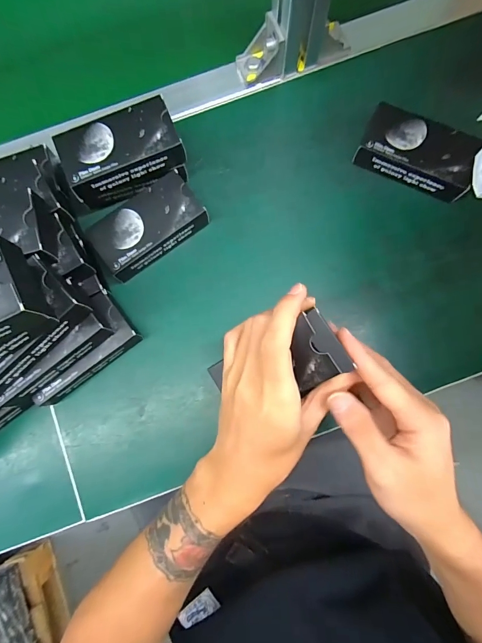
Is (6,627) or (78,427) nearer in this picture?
(78,427)

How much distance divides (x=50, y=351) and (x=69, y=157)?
170mm

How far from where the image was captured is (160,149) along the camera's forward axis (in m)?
0.296

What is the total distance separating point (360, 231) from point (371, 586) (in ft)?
1.162

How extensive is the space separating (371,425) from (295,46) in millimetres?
356

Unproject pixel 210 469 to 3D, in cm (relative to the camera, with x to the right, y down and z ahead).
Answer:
(-2.3, 11.4, 25.5)

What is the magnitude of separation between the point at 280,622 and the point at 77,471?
23.1cm

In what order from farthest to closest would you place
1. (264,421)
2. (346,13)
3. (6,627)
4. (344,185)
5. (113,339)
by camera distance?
(6,627) → (346,13) → (344,185) → (113,339) → (264,421)

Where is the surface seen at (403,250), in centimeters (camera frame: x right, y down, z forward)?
(15.9, -6.9, 33.5)

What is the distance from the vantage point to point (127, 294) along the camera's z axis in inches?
12.80

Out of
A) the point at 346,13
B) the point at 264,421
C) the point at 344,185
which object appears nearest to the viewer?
the point at 264,421

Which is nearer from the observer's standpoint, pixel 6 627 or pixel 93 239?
pixel 93 239

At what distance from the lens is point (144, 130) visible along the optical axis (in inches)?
11.77

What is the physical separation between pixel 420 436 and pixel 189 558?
18.8 cm

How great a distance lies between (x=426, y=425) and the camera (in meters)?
0.217

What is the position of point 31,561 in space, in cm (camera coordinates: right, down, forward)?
(-57.1, 65.4, 89.2)

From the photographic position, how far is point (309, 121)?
37.1 cm

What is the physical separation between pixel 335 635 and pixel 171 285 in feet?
1.115

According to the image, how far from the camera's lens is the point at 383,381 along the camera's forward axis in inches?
8.93

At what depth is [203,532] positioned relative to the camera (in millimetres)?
244

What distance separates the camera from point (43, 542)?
3.116ft

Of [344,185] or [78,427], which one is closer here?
[78,427]

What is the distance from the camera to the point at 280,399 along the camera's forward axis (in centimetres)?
20.8
